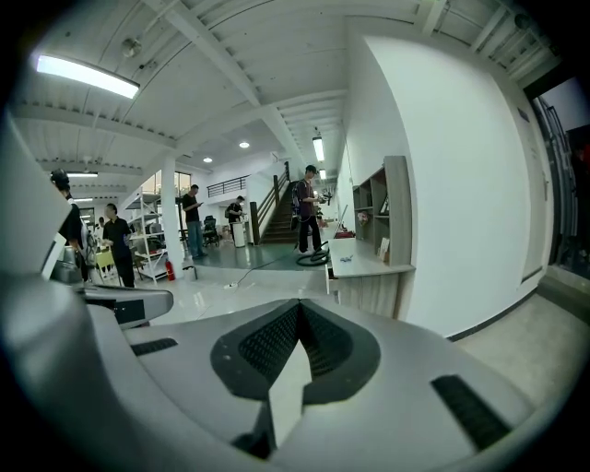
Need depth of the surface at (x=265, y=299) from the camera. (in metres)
1.712 metres
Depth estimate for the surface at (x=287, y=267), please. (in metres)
2.051 metres
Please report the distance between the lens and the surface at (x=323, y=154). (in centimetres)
307.7 centimetres
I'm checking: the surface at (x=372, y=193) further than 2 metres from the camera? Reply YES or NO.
NO
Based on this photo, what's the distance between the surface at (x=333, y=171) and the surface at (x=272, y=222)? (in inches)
103.7 inches
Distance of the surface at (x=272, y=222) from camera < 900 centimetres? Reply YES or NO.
YES
